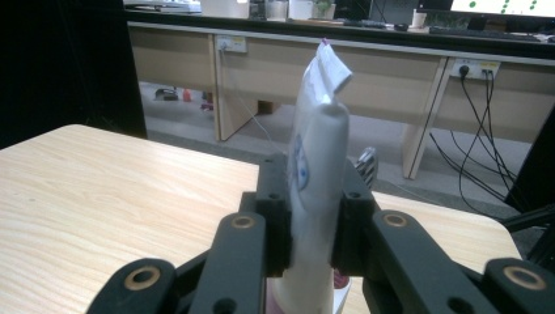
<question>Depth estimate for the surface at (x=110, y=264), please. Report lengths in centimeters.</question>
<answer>30.0 centimeters</answer>
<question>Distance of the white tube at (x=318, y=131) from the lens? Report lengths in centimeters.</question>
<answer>6.7 centimeters</answer>
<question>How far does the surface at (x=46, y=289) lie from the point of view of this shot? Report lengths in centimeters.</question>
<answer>27.4 centimeters</answer>
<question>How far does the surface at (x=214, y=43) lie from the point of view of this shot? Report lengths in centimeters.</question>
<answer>154.6 centimeters</answer>
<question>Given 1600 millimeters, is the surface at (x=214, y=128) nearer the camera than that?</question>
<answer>No</answer>
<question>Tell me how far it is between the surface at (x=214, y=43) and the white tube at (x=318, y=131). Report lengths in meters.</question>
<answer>1.639 meters</answer>
